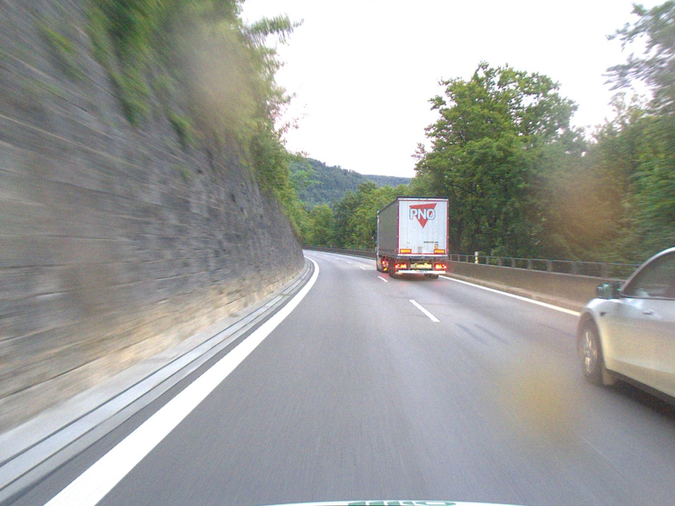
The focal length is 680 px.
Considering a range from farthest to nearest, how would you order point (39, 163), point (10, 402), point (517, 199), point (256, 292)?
point (517, 199) > point (256, 292) > point (39, 163) > point (10, 402)

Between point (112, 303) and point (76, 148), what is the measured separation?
1.81 m

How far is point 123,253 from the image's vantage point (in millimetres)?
9008

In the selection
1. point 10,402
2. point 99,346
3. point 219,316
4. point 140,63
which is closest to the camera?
point 10,402

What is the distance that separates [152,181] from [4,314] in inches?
217

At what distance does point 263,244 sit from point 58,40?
50.4 ft

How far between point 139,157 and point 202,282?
119 inches

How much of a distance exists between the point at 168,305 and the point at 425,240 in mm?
23210

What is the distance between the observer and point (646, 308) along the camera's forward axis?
6637 millimetres

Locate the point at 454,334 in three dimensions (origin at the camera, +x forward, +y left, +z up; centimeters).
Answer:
(1232, -214, -141)

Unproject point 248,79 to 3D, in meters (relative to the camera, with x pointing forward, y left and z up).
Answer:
(15.95, 2.07, 3.84)

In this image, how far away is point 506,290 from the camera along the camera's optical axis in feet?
83.8

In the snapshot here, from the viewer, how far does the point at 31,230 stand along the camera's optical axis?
6.62 meters

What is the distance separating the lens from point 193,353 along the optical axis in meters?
9.91

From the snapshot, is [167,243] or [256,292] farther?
[256,292]

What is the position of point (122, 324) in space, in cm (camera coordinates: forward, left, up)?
(834, 259, -82)

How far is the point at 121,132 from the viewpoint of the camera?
10118 millimetres

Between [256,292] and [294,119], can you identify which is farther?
[294,119]

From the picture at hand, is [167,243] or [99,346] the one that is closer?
[99,346]

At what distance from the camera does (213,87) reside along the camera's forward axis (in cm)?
1696

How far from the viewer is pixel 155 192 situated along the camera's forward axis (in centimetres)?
1116

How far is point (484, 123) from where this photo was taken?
215 ft

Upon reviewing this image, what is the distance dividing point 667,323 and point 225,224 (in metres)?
12.1
